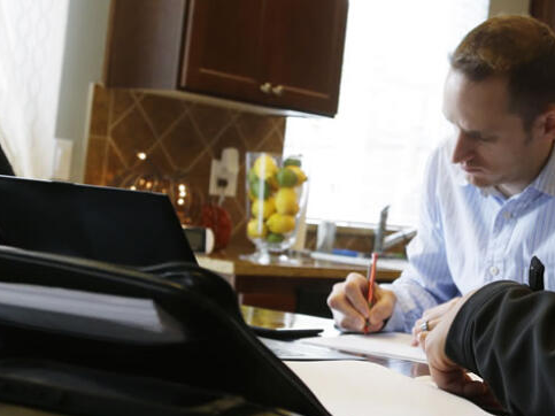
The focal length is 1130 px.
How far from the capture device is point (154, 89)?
372 cm

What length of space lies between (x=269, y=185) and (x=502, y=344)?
2.83 meters

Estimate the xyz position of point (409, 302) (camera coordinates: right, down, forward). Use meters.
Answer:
(0.24, 0.17, 2.08)

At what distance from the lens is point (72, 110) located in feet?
12.4

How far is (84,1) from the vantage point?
12.4 feet

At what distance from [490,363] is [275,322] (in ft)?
2.48

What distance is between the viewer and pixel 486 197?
88.7 inches

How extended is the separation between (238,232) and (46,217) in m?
3.14

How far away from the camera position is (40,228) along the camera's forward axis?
3.82 ft

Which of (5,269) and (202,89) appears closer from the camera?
(5,269)

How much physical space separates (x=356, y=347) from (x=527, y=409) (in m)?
0.57

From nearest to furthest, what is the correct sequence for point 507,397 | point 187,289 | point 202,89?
point 187,289, point 507,397, point 202,89

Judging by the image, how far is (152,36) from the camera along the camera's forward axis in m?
3.72

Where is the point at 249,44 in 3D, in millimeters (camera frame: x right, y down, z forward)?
(-90, -546, 3809)

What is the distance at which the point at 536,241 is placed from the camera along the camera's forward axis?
2145 millimetres

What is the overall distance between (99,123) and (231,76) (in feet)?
1.50

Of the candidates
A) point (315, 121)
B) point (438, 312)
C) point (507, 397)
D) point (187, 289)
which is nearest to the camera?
point (187, 289)

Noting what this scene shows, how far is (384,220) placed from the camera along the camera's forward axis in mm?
4176

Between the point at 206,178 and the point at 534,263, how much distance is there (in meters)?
3.10

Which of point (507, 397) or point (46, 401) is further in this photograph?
point (507, 397)

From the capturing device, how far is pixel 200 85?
12.1 ft

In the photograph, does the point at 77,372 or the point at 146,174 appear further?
the point at 146,174

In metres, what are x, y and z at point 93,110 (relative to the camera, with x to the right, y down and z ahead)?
(-0.59, -0.32, 3.80)
